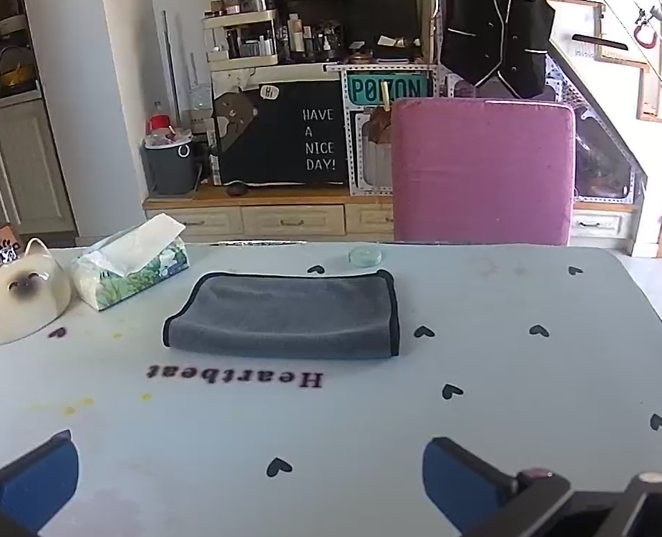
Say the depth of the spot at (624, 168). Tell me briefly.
Close to 7.2 ft.

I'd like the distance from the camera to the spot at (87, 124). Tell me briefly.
Roughly 7.6 ft from the viewpoint.

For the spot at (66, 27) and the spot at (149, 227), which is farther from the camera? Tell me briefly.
My answer is the spot at (66, 27).

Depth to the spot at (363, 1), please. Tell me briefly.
Its depth is about 7.7 ft.

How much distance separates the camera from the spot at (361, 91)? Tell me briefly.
Roughly 7.1 ft.

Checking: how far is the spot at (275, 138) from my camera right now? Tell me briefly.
7.8 ft, roughly.

